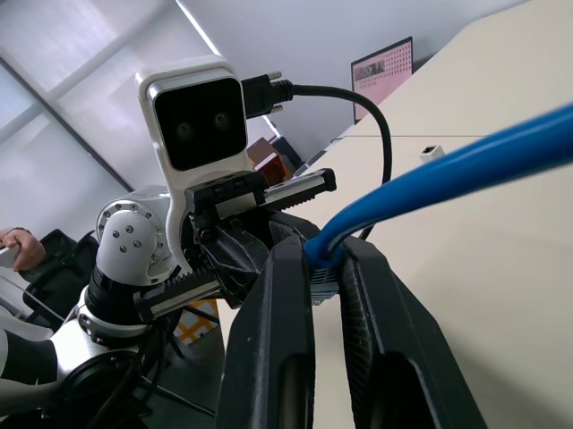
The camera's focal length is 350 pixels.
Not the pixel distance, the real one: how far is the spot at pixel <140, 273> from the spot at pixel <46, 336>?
I get 16.2 cm.
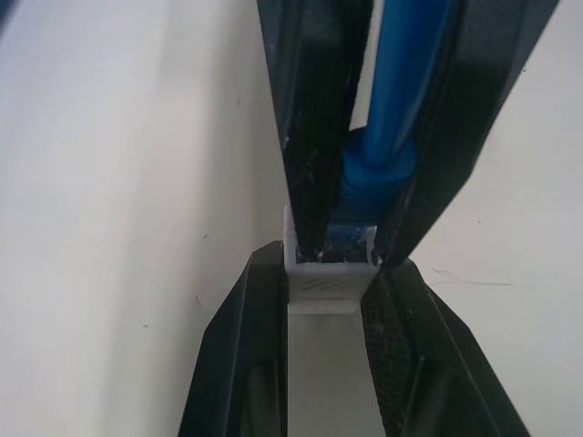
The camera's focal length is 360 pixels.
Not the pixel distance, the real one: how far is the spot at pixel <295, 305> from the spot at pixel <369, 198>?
I get 4.3 cm.
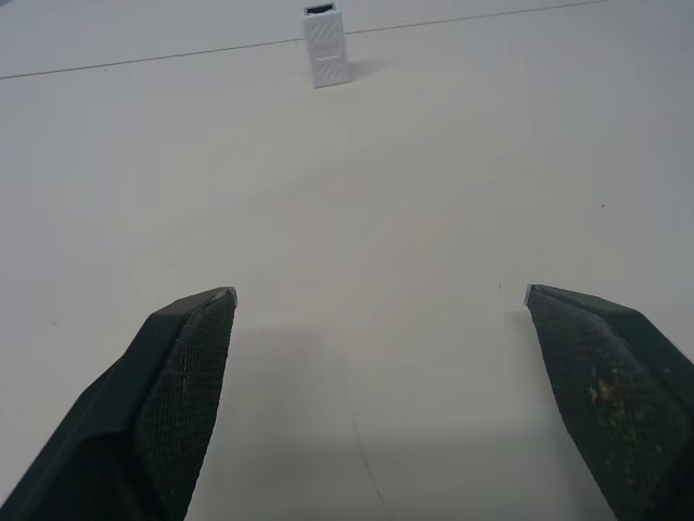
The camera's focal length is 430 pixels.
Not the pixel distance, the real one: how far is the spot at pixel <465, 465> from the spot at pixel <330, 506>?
I get 3.0 cm.
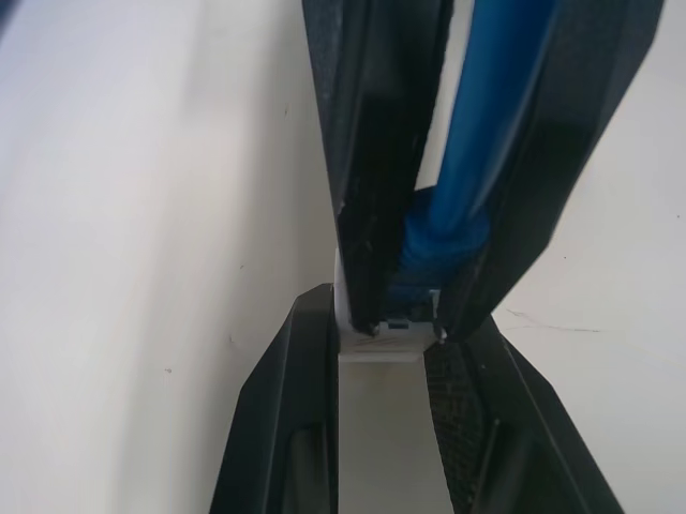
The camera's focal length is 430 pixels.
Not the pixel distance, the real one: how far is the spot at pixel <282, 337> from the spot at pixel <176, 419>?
I get 6.0 cm.
